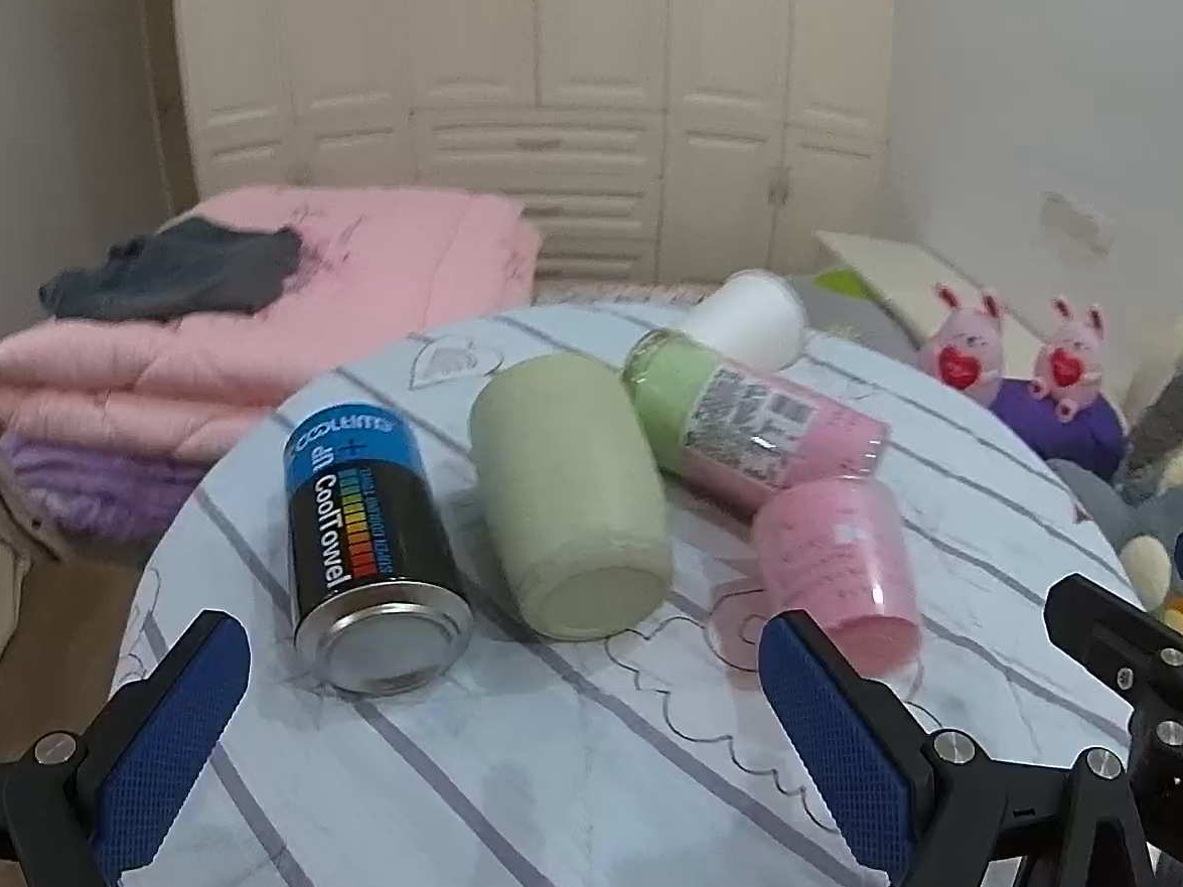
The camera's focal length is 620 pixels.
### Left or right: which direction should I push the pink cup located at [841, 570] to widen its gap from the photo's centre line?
Right

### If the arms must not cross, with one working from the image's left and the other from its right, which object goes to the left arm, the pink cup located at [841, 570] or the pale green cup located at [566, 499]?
The pale green cup

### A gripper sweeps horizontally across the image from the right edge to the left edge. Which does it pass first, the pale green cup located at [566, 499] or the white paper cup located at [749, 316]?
The white paper cup

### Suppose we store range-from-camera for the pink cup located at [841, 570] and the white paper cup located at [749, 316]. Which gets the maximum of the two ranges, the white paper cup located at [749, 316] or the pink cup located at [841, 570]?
The white paper cup

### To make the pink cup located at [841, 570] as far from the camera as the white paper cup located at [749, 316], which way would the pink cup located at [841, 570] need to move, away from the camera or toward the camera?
Away from the camera

